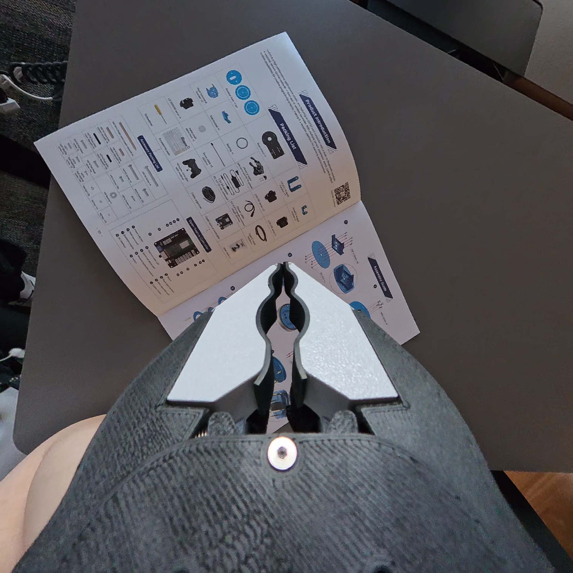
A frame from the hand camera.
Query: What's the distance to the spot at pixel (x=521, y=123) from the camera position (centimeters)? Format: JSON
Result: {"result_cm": 34.7}
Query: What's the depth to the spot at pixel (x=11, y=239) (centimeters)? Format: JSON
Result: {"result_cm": 85.1}
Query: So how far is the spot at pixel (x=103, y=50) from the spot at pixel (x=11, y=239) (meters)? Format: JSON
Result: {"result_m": 1.009}
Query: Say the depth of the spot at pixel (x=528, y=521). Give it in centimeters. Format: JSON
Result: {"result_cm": 47.7}
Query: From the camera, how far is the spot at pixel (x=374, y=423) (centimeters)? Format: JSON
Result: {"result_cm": 5.9}
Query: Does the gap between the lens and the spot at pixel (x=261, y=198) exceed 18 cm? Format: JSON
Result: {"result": true}
